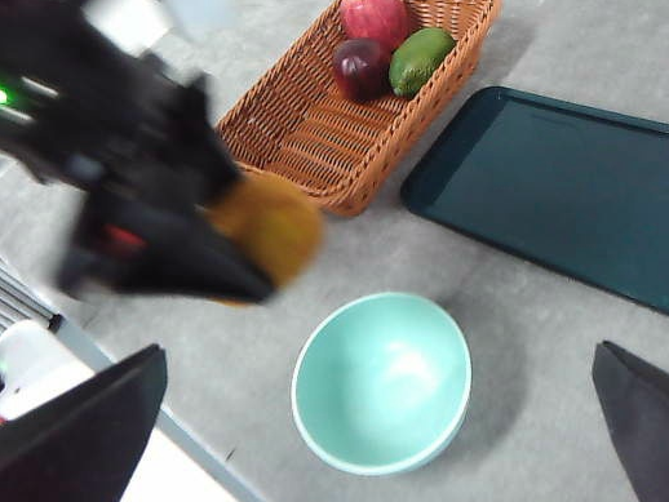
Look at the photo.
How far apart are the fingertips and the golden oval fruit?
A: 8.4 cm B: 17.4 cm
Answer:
B
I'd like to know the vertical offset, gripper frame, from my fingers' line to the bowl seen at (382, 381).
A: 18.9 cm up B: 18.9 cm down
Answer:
B
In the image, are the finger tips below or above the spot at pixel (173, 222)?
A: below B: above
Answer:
A
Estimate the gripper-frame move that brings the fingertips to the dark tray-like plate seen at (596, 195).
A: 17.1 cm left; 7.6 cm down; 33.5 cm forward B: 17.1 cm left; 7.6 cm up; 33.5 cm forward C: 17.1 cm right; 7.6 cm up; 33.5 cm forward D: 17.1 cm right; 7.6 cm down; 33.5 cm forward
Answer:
D
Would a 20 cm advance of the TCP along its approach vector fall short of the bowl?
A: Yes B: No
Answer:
A
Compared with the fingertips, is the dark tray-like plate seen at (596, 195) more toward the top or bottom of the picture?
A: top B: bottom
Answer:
A
